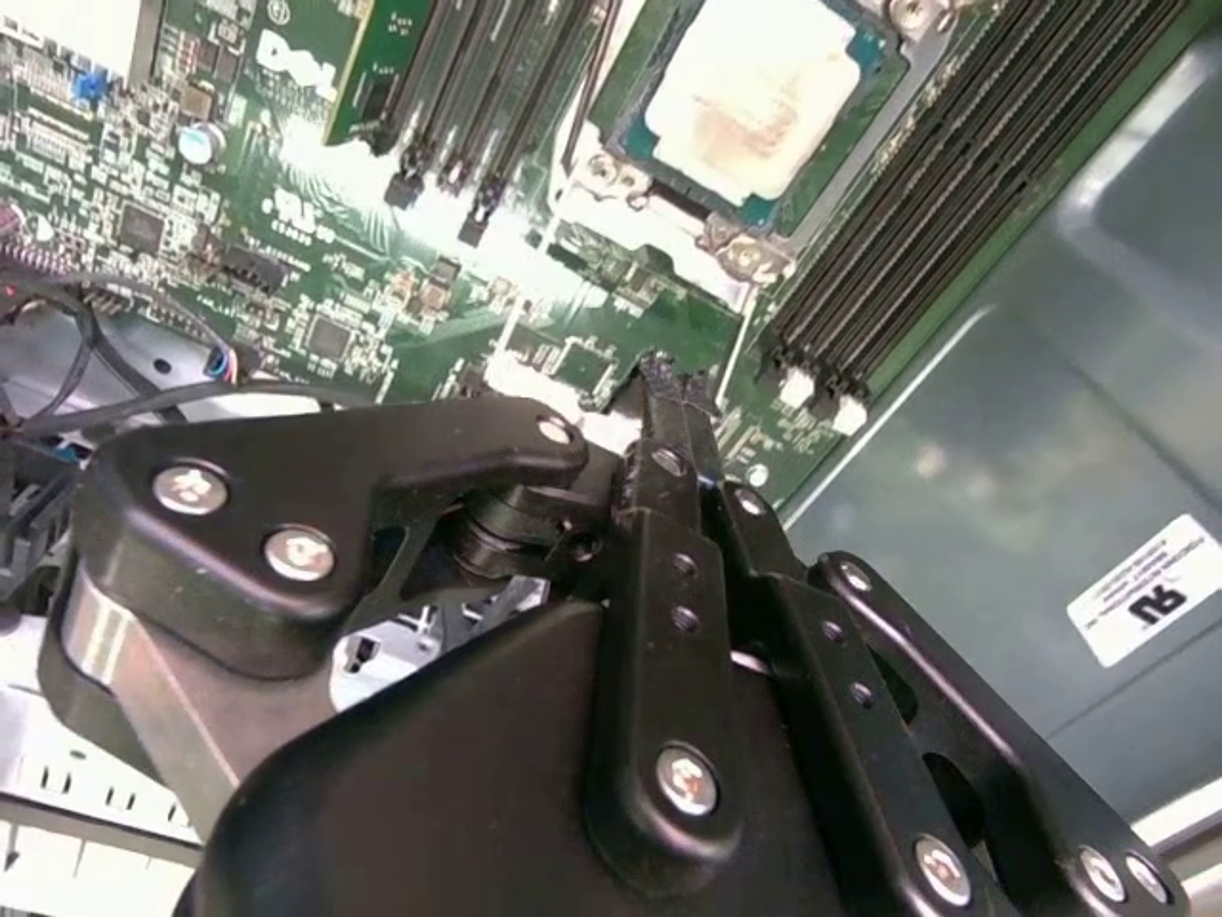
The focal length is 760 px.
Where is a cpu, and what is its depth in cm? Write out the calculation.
Pixel: (764, 98)
Opposite edges: (682, 44), (825, 136)
Apparent span = sqrt((825 - 682)^2 + (136 - 44)^2) = 170 px
Real span ≈ 4.3 cm
Depth = focal length * real span / apparent span = 760 * 4.3 / 170 = 19.2 cm
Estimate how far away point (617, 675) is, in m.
0.071
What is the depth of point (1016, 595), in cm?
17.1
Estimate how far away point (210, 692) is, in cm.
6.5
